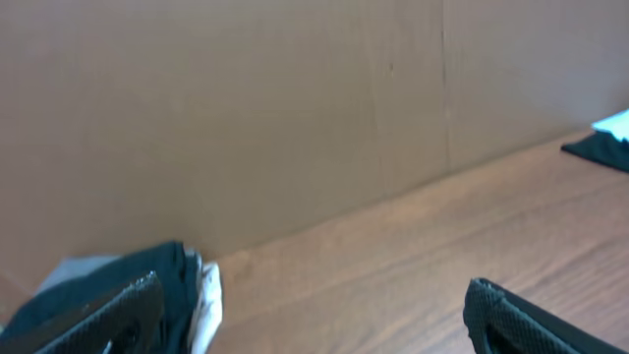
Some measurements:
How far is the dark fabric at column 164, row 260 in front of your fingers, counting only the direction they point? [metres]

Looks like 0.275 m.

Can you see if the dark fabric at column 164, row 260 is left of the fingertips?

Yep

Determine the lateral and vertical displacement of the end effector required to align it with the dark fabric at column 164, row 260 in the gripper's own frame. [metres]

It's 0.210 m left and 0.225 m down in the gripper's frame.

